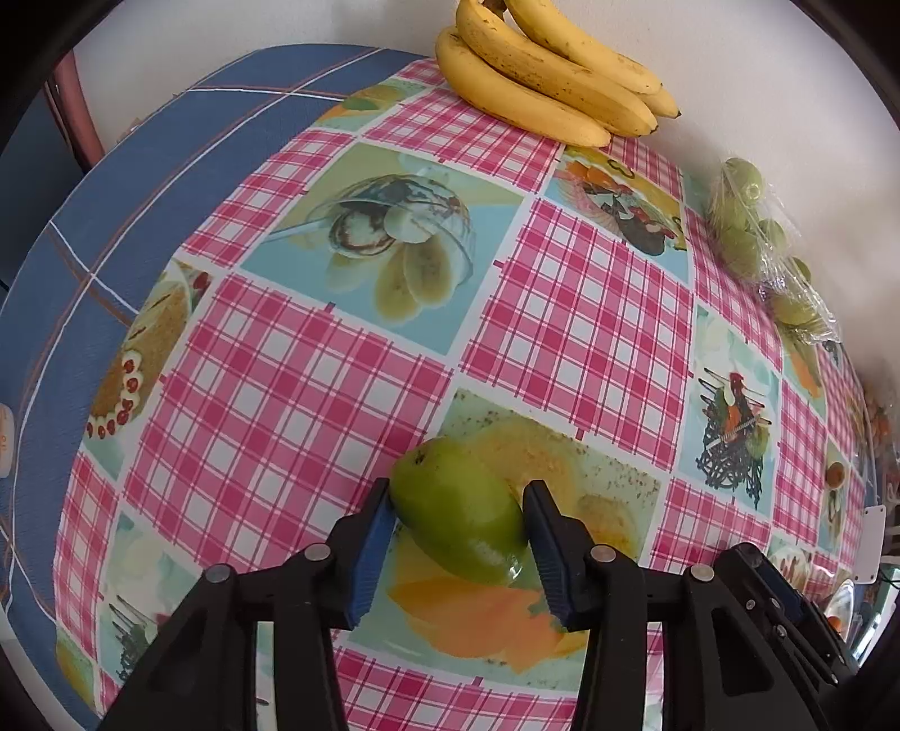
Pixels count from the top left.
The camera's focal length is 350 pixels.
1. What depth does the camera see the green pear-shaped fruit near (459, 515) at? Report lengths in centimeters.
About 9.6 cm
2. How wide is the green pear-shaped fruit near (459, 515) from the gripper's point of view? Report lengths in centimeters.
About 3.4 cm
